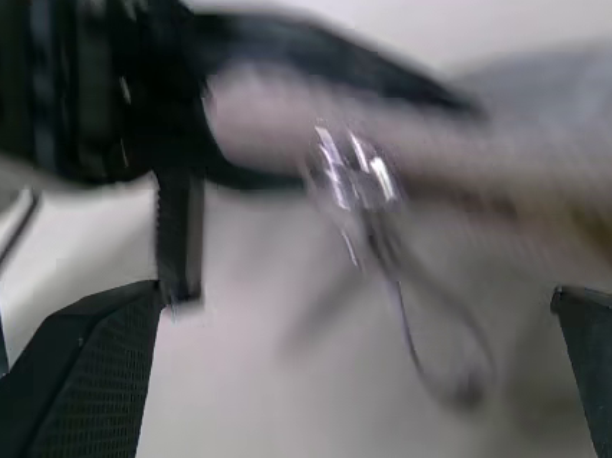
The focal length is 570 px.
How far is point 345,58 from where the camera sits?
112mm

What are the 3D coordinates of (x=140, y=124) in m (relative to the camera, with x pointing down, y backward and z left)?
(-0.024, -0.129, 0.037)

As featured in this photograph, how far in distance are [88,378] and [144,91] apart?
0.077 metres

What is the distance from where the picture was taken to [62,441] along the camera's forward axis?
0.061 m

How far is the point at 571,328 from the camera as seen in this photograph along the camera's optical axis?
9.4 centimetres

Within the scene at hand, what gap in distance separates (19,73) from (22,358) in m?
0.079

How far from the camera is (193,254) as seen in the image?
169 mm

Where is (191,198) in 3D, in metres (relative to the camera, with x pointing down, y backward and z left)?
(-0.008, -0.162, 0.033)

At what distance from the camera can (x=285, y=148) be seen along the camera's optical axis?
0.093 m

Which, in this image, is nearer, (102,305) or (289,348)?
(102,305)

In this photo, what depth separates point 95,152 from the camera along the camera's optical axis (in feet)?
0.413

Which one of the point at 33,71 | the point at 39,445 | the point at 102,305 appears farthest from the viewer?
the point at 33,71

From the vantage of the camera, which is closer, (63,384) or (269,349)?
(63,384)

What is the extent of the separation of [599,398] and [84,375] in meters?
0.074

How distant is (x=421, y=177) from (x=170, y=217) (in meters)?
0.095

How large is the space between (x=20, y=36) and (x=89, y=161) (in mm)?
29

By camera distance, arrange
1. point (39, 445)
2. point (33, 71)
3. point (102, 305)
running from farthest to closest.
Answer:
point (33, 71) → point (102, 305) → point (39, 445)

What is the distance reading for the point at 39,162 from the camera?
123 millimetres

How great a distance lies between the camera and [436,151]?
0.270ft

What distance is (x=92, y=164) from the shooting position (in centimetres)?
12.7

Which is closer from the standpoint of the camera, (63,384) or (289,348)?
(63,384)

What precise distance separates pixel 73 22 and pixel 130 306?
0.235ft

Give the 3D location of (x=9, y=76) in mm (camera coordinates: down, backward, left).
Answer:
(-33, -123, 64)
